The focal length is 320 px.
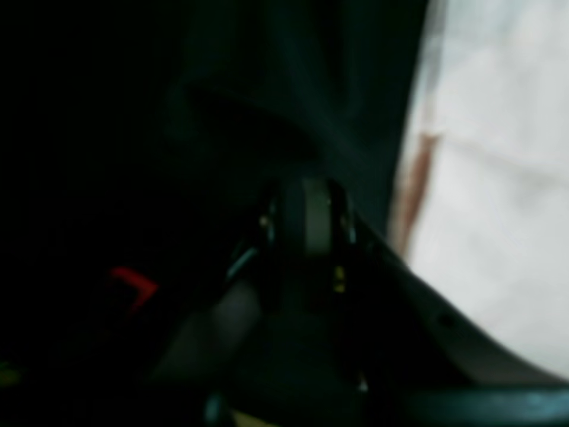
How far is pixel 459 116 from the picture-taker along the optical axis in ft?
0.65

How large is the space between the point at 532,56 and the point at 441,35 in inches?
2.28

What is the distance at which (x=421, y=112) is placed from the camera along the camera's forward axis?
202 mm

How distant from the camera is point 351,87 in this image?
0.21m

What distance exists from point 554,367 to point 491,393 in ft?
0.64

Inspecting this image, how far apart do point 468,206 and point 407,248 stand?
0.148ft

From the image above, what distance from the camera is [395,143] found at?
0.664 feet

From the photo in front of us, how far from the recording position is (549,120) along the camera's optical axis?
0.19 metres

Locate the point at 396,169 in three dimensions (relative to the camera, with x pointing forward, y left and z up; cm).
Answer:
(20.1, -7.1, 2.8)

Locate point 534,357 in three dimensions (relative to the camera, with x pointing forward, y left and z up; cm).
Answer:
(17.6, -14.5, -8.3)

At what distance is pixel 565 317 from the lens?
177 millimetres

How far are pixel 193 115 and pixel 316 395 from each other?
0.18m

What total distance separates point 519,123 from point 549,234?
0.07 metres

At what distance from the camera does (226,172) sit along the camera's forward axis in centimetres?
20.7

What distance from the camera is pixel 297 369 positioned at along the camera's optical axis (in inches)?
7.26

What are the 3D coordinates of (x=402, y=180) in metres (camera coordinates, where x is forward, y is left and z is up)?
(0.199, -0.074, 0.021)

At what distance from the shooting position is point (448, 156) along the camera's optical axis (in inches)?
7.73

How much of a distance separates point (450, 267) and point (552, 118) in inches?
4.41
